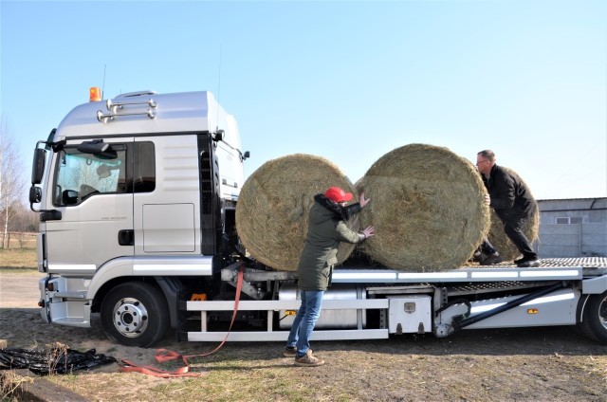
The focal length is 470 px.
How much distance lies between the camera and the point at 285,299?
5.45 m

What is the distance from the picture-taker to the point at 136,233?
18.2 ft

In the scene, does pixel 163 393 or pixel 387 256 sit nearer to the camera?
pixel 163 393

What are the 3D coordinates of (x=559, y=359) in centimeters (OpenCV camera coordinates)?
(282, 175, 516)

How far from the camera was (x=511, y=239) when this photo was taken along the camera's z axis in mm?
5809

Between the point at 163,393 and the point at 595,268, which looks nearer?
the point at 163,393

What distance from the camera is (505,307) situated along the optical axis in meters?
5.59

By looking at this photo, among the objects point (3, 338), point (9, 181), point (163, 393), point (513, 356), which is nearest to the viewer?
point (163, 393)

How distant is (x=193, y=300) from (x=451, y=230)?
3146 mm

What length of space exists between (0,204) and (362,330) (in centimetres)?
2553

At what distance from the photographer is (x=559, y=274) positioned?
5.50 m

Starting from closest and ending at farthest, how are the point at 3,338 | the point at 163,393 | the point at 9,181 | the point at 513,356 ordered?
the point at 163,393, the point at 513,356, the point at 3,338, the point at 9,181

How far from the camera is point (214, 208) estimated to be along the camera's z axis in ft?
17.8

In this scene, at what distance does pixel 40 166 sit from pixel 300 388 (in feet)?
12.4

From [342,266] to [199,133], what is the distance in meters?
2.35

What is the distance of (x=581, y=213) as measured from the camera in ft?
41.1

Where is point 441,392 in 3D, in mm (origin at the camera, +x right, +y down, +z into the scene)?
(1250, 1731, 4242)

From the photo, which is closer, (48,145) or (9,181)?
(48,145)

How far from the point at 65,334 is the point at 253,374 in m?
3.31

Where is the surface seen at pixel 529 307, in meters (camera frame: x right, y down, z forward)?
(2.71, 1.28, 5.61)

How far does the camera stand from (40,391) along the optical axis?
151 inches

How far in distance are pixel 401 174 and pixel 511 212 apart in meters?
1.61

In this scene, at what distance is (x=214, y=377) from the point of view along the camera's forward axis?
4668 mm
